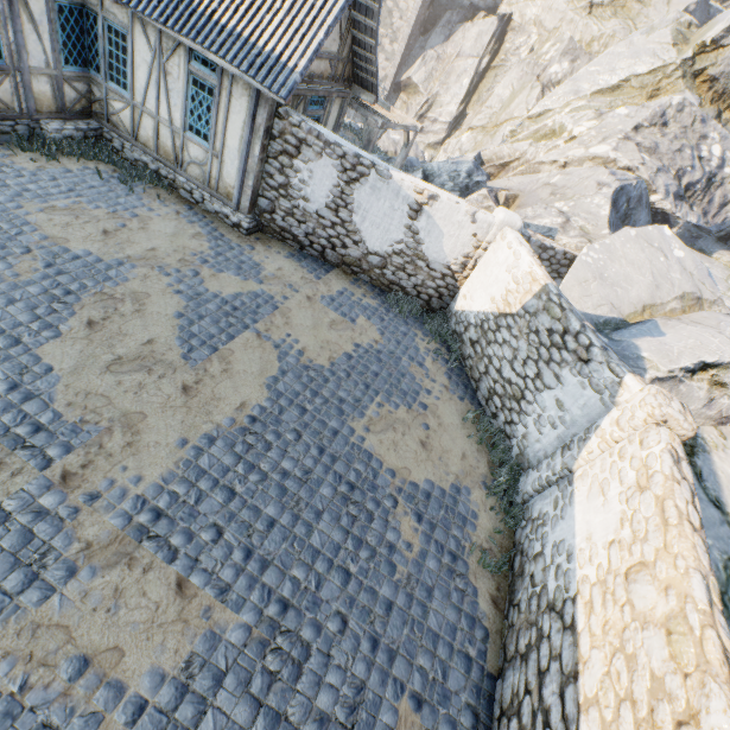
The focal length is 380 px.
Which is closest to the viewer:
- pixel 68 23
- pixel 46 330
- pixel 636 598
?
pixel 636 598

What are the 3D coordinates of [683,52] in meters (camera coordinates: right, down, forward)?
(17.06, -16.72, 20.47)

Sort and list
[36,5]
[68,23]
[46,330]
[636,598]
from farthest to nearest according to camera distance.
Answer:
[68,23], [36,5], [46,330], [636,598]

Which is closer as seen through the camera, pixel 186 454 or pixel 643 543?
pixel 643 543

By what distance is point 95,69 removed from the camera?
956 centimetres

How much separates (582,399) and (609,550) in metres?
2.84

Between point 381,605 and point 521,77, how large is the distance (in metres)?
34.0

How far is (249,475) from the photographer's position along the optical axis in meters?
5.74

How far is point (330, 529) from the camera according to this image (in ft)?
18.6

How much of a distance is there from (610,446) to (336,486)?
14.3 ft

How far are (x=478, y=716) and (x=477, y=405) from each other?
5703mm

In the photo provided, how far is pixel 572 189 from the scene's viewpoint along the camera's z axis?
14.0m

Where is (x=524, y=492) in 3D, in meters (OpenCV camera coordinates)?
(3.05, 2.44, 7.25)

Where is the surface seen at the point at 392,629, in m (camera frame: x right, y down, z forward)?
(0.37, 3.56, 5.07)

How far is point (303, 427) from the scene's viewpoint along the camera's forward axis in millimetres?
6708

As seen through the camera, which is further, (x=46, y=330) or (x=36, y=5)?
(x=36, y=5)

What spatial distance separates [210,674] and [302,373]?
4750mm

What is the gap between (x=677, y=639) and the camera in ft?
11.4

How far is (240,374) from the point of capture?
696 cm

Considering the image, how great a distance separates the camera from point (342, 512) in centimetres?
592

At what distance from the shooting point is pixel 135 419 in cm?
564

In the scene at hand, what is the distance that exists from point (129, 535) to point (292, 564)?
2.05 metres

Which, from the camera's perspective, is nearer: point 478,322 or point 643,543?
point 643,543
